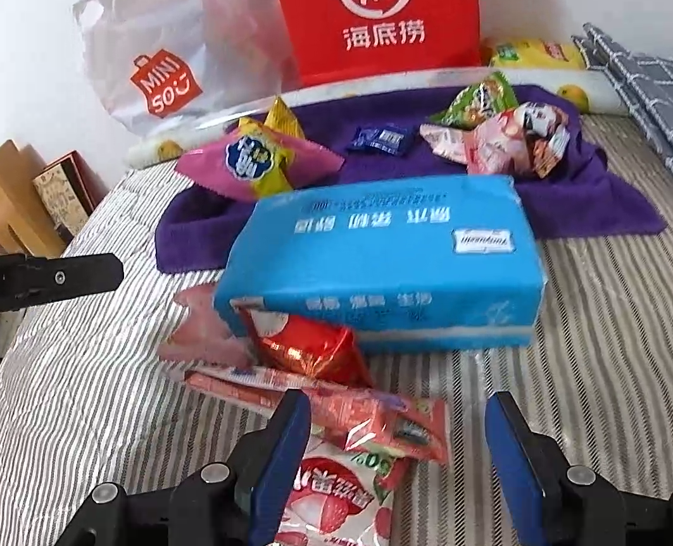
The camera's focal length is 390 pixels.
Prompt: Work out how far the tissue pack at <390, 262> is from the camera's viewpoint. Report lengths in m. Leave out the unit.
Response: 0.170

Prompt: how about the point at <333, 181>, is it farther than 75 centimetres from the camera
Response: Nope.

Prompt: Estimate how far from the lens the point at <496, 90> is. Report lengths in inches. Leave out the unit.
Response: 12.0

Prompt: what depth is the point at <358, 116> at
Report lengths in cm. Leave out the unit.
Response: 39.6

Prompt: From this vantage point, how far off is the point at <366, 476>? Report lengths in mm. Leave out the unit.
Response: 143

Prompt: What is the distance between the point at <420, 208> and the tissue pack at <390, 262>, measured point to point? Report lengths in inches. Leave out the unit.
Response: 1.5

